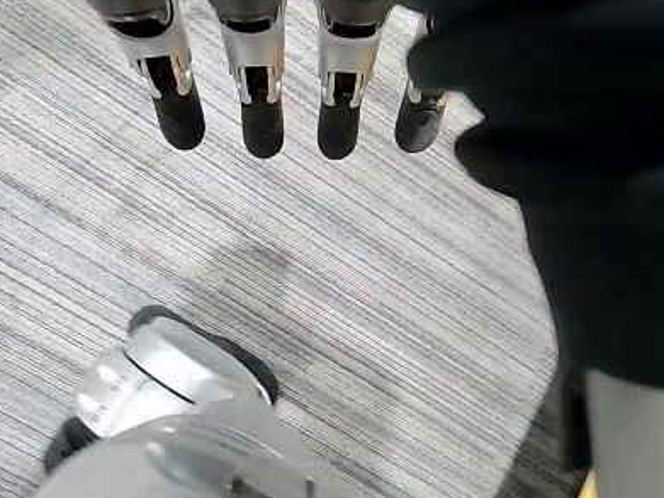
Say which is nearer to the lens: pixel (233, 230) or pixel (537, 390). pixel (233, 230)
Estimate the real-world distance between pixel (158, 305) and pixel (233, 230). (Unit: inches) Roughly 4.5 inches in a straight line.
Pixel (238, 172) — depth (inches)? Its depth is about 23.2 inches.
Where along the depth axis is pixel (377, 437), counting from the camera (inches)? 24.2 inches or so.
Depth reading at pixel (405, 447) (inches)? Estimated at 24.5 inches.
